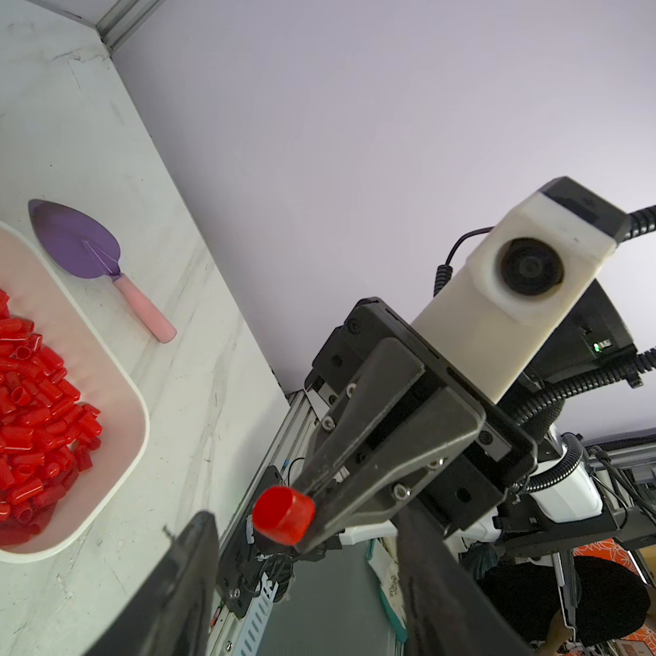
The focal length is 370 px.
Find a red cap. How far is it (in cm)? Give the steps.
Position in the image: (284, 511)
Endpoints: (257, 501), (308, 527)
Apparent size = sqrt((308 - 257)**2 + (527 - 501)**2) = 57 px
True size ~ 1.6 cm
Depth = focal length * true size / apparent size = 370 * 1.6 / 57 = 10.4 cm
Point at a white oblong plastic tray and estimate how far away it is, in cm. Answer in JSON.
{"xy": [98, 372], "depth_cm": 37.0}
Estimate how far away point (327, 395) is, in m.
0.20
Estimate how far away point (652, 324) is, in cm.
59.3
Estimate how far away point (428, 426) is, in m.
0.14
